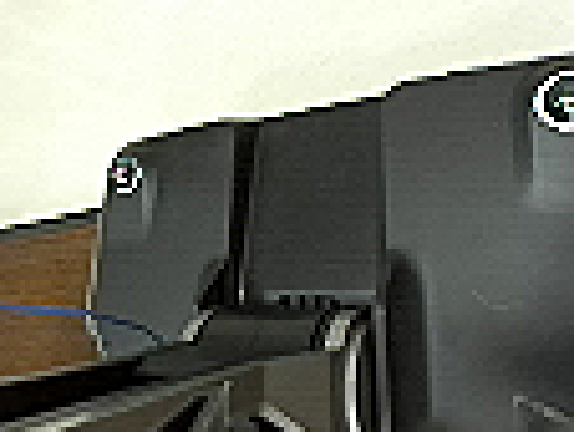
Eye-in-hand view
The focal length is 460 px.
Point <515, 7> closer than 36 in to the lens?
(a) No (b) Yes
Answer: b
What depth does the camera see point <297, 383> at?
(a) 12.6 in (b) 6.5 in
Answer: a
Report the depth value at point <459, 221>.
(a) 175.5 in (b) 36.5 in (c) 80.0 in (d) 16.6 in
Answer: d
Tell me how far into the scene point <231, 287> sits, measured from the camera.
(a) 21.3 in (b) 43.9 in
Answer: a
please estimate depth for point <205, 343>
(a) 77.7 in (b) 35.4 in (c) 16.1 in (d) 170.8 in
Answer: c
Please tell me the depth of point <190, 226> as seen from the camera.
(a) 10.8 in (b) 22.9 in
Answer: b
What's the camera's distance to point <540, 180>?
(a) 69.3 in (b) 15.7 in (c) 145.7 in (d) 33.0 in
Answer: b
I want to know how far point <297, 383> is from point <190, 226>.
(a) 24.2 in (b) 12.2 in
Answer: b
